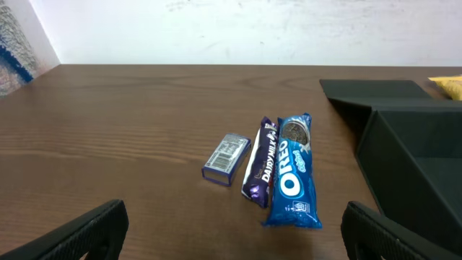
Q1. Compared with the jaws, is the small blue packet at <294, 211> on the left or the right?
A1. right

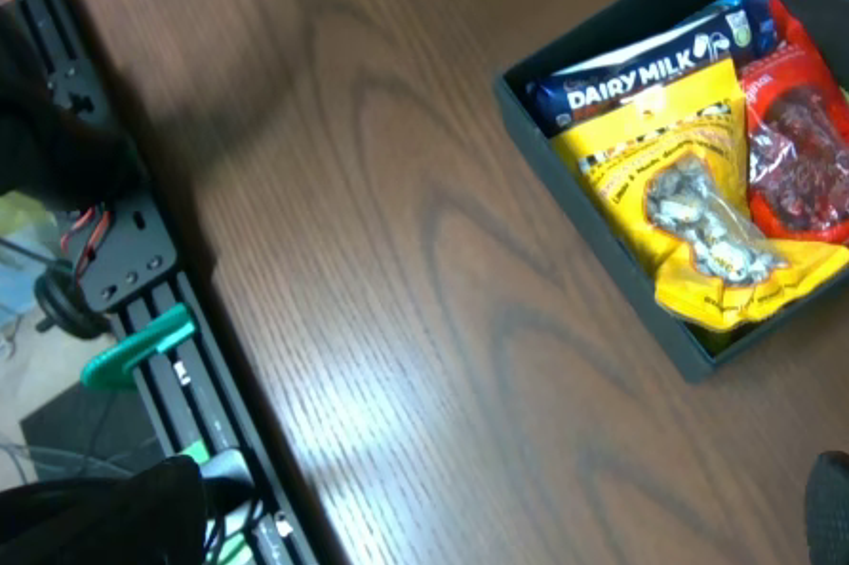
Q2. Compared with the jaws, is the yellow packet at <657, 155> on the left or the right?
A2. right

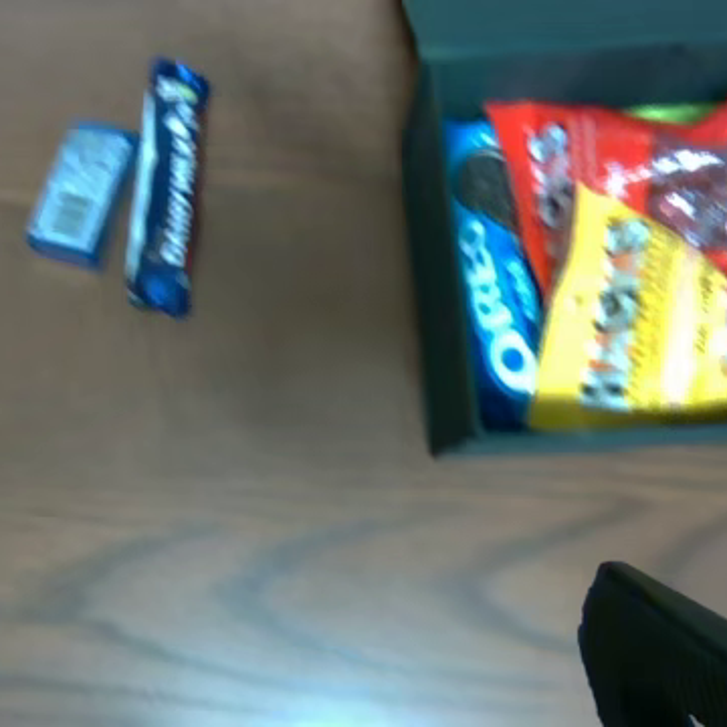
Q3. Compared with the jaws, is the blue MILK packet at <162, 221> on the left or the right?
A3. left

